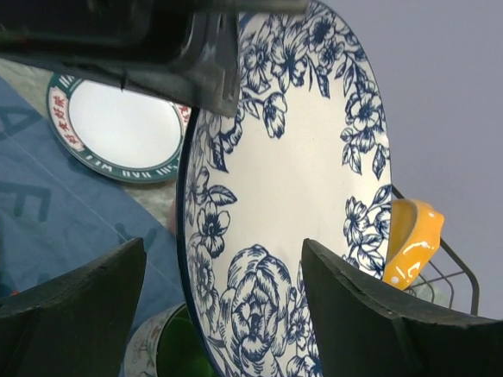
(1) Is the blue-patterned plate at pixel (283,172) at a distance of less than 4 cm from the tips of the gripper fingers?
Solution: No.
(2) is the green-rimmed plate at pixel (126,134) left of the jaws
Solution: Yes.
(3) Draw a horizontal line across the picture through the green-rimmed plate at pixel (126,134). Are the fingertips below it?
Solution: Yes.
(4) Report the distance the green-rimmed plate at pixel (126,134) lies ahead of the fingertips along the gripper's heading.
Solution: 0.272 m.
